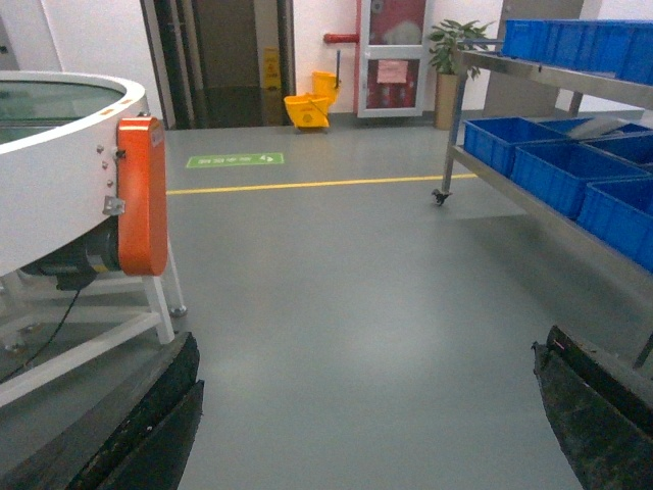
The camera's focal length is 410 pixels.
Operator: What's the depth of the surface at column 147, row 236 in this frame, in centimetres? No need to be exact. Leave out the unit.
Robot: 110
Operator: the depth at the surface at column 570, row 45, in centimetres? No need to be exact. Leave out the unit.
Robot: 166
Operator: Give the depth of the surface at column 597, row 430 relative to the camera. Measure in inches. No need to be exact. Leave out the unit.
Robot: 3
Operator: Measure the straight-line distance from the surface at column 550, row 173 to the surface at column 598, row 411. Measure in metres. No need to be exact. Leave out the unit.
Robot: 1.81
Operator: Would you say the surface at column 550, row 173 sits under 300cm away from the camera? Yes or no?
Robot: Yes
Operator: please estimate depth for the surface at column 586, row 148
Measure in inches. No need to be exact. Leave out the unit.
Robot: 72
